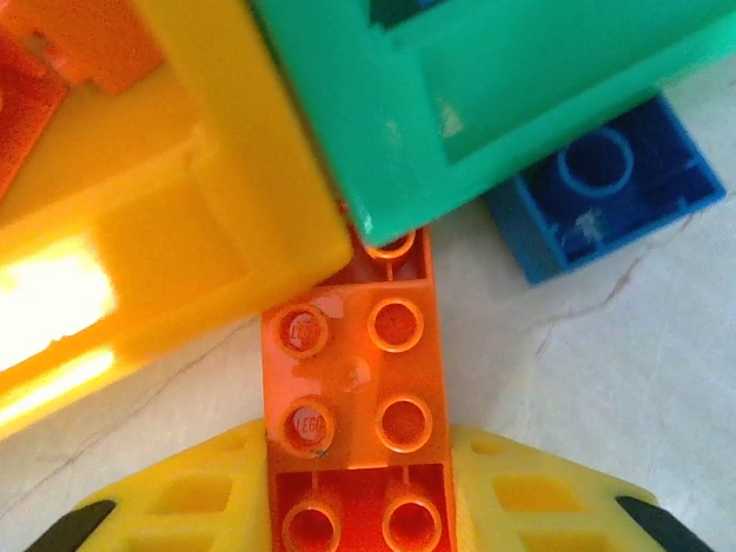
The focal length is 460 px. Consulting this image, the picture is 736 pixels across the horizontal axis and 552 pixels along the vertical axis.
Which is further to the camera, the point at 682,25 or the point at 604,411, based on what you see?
the point at 604,411

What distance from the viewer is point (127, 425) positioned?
99mm

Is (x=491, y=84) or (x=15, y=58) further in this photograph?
(x=15, y=58)

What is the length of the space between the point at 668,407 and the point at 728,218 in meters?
0.044

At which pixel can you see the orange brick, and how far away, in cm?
(355, 380), 7.9 cm

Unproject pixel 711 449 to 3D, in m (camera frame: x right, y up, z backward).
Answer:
(0.070, -0.035, -0.094)

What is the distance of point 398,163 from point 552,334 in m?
0.057

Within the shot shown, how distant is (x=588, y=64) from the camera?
0.226 feet

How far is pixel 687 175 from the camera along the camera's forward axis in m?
0.081

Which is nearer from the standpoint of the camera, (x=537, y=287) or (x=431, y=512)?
(x=431, y=512)

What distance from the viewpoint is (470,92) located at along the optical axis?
63 millimetres

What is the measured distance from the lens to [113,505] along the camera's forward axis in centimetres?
6.1

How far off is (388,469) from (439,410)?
1.5cm

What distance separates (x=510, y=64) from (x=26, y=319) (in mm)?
74

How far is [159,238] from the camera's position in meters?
0.061

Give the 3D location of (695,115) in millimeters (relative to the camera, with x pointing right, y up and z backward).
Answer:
(75, 37, -106)

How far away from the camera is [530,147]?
71mm

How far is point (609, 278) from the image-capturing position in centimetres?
10.1
